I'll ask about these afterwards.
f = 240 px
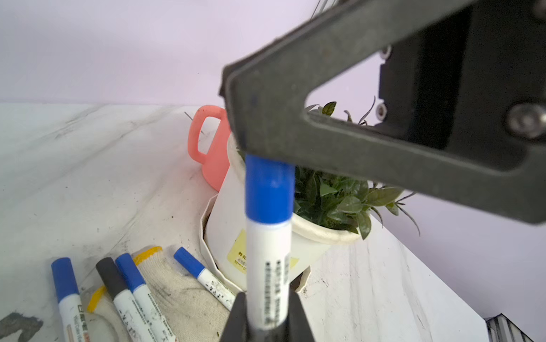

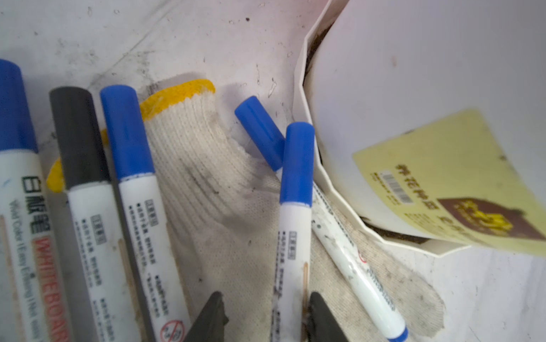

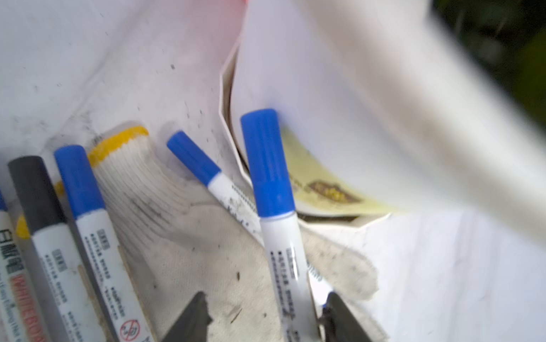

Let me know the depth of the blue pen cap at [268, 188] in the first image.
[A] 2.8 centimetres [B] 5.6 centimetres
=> B
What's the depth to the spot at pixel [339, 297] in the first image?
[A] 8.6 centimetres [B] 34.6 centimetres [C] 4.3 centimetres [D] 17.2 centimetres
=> B
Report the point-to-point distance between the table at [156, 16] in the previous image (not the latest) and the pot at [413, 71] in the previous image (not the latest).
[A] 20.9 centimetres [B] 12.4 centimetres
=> B
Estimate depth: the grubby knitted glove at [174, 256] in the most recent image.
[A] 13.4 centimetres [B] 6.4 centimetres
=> A
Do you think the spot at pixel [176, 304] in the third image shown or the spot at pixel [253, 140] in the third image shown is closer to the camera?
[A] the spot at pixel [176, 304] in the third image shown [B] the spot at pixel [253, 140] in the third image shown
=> B
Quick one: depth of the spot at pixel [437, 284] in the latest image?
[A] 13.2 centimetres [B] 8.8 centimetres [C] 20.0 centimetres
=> C
